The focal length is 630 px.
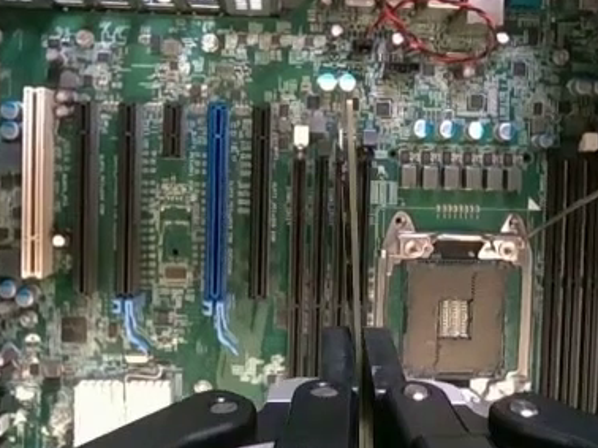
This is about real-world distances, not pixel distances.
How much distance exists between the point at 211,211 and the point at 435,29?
0.14 meters

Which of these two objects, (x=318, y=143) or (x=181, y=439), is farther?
(x=318, y=143)

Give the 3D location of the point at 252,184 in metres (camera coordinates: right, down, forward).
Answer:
(-0.022, -0.019, 0.293)

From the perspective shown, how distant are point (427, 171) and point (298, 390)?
0.20 metres

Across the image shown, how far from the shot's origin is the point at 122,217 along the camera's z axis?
11.44 inches

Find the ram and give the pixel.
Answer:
(351, 214)

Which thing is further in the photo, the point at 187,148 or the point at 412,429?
the point at 187,148

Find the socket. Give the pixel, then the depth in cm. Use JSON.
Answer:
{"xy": [459, 309], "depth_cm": 30.8}

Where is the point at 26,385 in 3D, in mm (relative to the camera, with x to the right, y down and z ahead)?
(-130, 76, 302)

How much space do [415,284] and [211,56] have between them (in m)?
0.15

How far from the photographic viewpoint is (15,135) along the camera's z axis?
0.28 meters

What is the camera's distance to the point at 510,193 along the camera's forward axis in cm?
30.5

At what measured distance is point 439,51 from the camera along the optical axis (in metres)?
0.30

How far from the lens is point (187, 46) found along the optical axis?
29.2 cm

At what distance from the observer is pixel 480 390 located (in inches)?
12.27

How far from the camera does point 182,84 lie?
293mm

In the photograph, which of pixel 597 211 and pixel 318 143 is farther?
pixel 597 211

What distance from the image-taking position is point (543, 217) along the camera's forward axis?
0.31 metres
